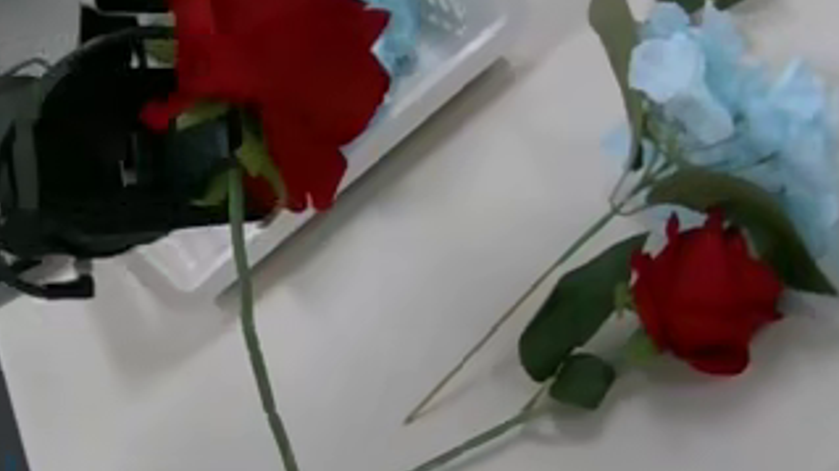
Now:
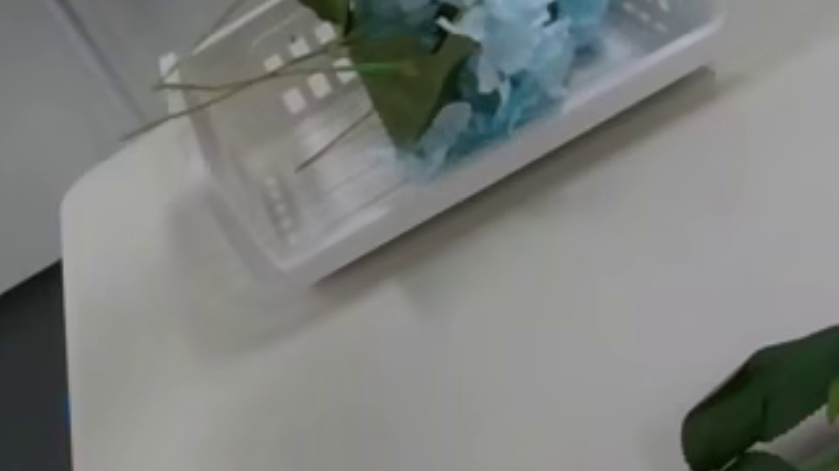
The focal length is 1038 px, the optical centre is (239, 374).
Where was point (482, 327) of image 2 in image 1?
[360, 306]
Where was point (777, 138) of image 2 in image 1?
[564, 107]
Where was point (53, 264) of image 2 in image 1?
out of view
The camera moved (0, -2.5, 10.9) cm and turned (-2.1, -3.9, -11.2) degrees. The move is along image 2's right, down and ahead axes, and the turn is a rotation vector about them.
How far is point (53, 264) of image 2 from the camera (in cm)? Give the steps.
In image 1: out of view, so can't triangulate
Depth by eye ~ 272.3 cm
